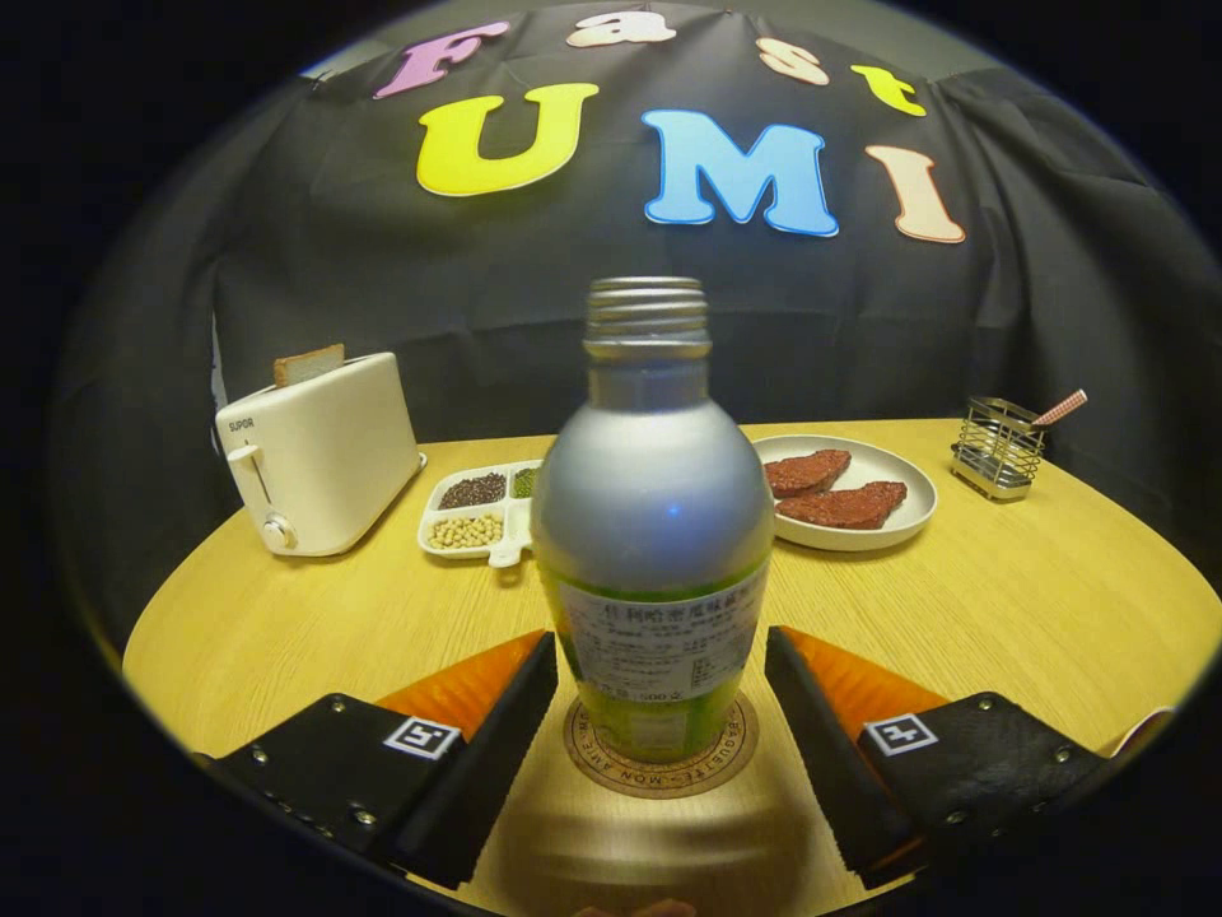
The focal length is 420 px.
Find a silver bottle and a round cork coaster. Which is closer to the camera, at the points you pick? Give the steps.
Silver bottle: at (652, 511), depth: about 7.6 cm
Round cork coaster: at (665, 776), depth: about 12.5 cm
Compare the depths: 7.6 < 12.5
Closer: silver bottle
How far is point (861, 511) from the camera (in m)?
0.29
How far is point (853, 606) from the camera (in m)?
0.22
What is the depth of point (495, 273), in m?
0.49
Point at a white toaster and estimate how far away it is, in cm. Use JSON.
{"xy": [320, 452], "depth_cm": 24.1}
